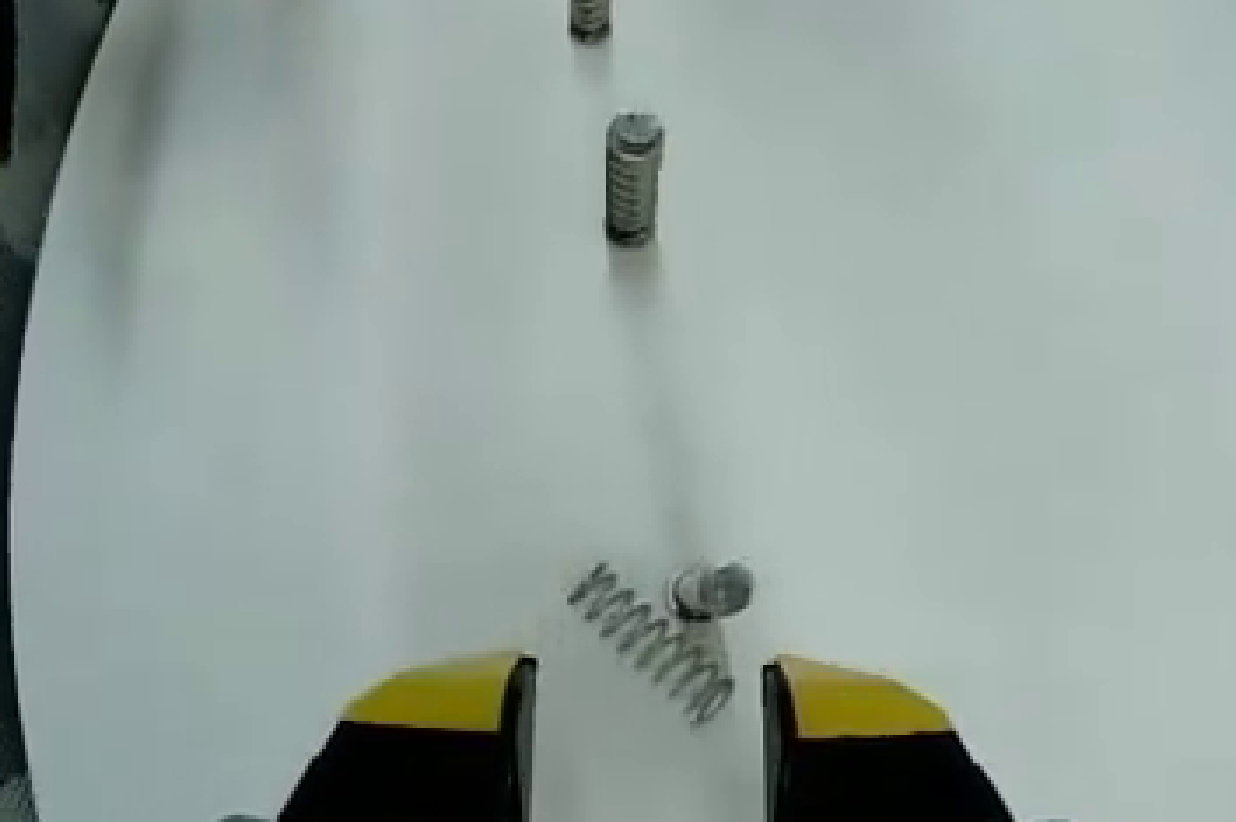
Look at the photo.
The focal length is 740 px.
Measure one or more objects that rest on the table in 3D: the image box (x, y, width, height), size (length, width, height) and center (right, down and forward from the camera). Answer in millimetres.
metal bolt: [669, 563, 84, 60]; [14, 12, 58]; [21, 44, 178] mm
metal spring: [606, 112, 59, 133]; [14, 9, 56]; [4, -64, 208] mm

